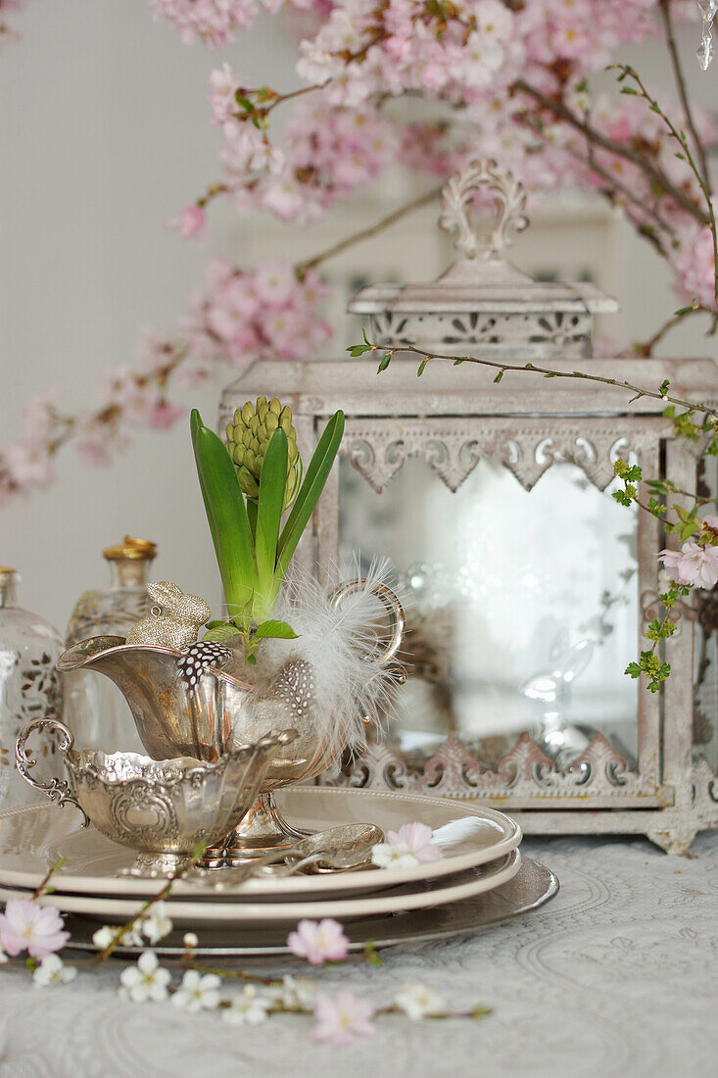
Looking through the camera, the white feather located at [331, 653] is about 91 cm away.
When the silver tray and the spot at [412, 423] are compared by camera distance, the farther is the spot at [412, 423].
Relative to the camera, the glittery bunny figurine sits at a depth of 91 cm.
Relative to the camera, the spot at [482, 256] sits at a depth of 114 cm.
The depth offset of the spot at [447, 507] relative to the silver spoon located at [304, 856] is 23 cm.
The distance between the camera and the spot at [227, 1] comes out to 121 cm.
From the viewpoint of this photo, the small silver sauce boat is 82 cm away.
